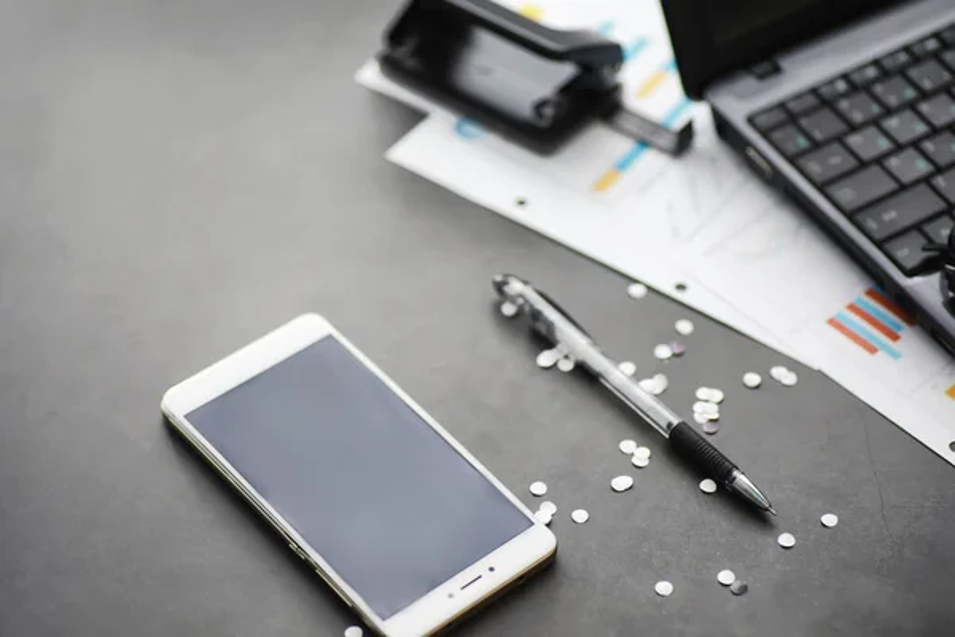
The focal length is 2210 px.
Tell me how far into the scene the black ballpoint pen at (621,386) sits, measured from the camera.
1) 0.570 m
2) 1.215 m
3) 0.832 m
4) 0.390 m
3) 0.832 m
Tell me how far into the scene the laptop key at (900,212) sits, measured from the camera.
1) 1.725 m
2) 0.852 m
2) 0.852 m
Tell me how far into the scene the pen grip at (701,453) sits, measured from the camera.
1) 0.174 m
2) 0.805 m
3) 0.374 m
2) 0.805 m
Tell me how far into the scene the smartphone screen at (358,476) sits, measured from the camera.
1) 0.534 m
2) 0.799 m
2) 0.799 m
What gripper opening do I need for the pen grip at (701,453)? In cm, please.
0.9 cm
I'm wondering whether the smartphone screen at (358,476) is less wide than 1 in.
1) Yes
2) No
2) No
